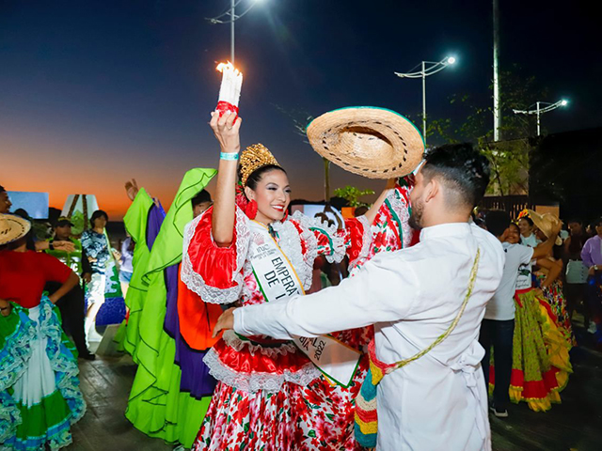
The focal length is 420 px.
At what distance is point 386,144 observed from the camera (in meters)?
2.08

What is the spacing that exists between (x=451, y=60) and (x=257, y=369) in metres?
15.9

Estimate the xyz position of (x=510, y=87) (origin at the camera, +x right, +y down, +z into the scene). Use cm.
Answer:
(618, -407, 1243)

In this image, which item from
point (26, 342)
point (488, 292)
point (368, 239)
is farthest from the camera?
point (26, 342)

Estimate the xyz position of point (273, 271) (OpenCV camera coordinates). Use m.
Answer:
(-0.14, 0.23, 2.12)

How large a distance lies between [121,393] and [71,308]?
152 centimetres

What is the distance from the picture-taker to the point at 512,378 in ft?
14.9

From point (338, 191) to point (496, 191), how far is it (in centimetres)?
597

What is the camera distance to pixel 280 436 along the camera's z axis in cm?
212

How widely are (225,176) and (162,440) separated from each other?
2989 mm

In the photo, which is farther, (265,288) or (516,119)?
(516,119)

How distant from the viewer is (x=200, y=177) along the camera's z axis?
3128 mm

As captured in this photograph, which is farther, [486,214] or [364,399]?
[486,214]

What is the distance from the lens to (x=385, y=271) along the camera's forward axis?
1.32 meters

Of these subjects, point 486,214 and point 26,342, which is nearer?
point 26,342

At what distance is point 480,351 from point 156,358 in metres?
2.73

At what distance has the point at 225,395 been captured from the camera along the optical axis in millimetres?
2019

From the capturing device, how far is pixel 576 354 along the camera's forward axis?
6.33m

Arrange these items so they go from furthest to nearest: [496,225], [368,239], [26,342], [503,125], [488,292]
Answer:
[503,125] → [496,225] → [26,342] → [368,239] → [488,292]

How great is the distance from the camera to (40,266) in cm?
323

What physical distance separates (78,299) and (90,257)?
842 mm

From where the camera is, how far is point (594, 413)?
4.23 m

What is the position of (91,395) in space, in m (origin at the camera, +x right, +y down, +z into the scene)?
(-2.27, 1.84, 4.46)
